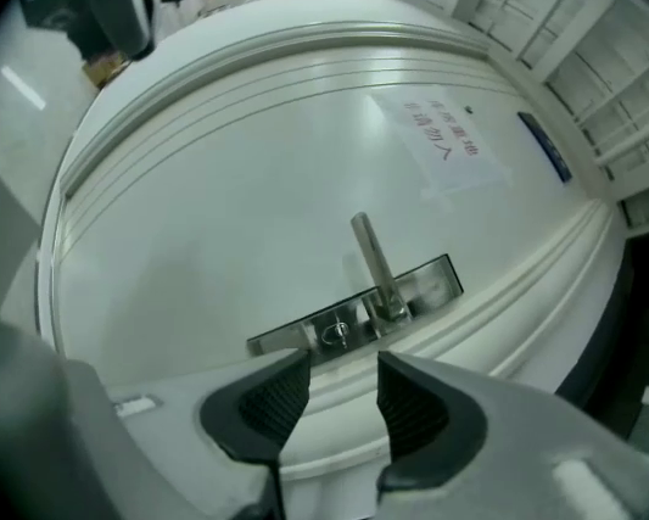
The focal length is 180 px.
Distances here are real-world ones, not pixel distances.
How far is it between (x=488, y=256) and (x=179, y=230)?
1.818 feet

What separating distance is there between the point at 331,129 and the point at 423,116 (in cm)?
21.4

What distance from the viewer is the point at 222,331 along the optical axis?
0.257 meters

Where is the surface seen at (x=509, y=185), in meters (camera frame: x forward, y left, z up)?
(0.270, -0.401, 0.163)

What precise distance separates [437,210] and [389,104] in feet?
0.903

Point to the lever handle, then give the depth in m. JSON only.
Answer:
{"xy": [371, 266], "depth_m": 0.204}

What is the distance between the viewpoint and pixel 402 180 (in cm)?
28.2

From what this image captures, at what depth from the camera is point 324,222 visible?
277 mm

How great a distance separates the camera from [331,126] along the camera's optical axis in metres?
0.312

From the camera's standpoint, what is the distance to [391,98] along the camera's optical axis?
1.061 ft

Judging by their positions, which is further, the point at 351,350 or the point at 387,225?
the point at 387,225

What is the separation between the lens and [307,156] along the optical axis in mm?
301

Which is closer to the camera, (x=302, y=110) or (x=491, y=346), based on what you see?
(x=491, y=346)

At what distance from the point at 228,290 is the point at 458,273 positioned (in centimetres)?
36.1

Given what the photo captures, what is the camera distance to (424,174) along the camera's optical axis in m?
0.282

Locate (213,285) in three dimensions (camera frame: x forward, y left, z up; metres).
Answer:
(0.270, 0.175, -0.041)

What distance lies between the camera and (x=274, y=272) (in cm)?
26.8

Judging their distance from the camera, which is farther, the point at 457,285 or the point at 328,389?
the point at 457,285

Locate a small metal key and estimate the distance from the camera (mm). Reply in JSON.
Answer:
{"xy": [333, 333], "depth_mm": 240}
